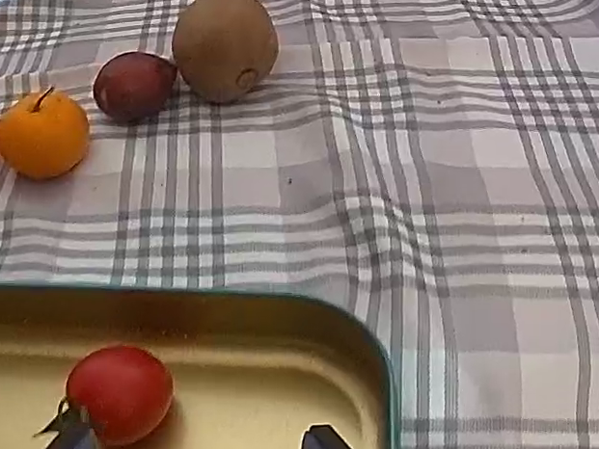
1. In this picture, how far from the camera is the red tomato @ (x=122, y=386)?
9.6 inches
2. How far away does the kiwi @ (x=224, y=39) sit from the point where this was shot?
13.4 inches
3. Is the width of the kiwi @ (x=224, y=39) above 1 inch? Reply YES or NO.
YES
